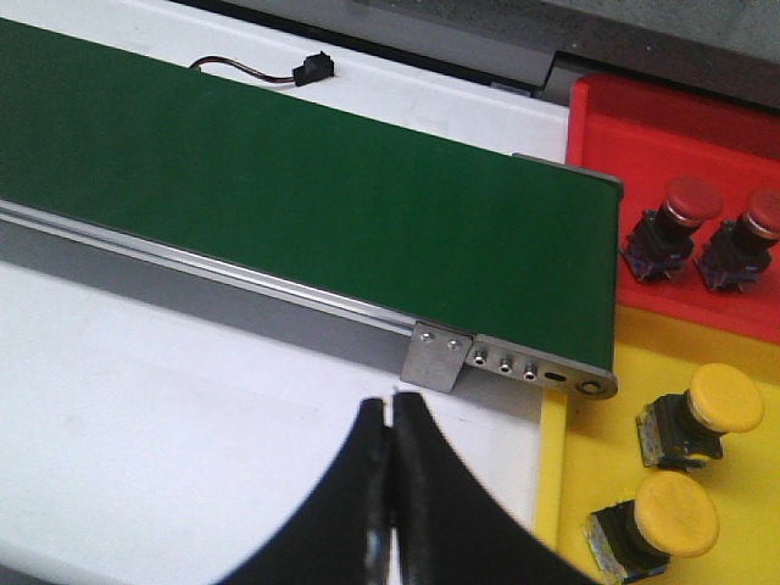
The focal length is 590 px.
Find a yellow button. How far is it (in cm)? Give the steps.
Position in the image: (724, 399)
Endpoints: (726, 365), (726, 432)
Size in the image = 432 - 365 = 67 px
Real size ~ 3.6 cm
Distance from the camera = focal length * real size / size in the image = 590 * 3.6 / 67 = 31.7 cm
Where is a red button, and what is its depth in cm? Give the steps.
Position in the image: (695, 200)
Endpoints: (667, 198), (722, 198)
Size in the image = 722 - 667 = 55 px
Real size ~ 3.5 cm
Distance from the camera = focal length * real size / size in the image = 590 * 3.5 / 55 = 37.5 cm
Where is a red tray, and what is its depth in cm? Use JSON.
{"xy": [648, 134], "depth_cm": 54.6}
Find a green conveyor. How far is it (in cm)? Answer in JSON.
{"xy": [380, 224], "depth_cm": 36.5}
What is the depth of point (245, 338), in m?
0.39
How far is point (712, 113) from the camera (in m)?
0.53
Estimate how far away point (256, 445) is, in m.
0.35
